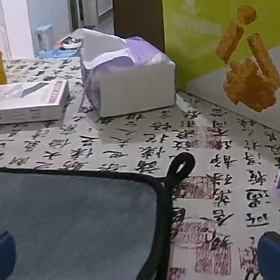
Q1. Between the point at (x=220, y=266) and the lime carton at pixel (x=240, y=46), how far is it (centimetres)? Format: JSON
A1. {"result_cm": 26.2}

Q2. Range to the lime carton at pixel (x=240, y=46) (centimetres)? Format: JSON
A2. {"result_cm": 42.3}

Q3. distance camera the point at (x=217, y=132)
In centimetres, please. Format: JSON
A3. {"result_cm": 43.3}

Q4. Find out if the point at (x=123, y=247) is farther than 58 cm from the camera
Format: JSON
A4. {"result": false}

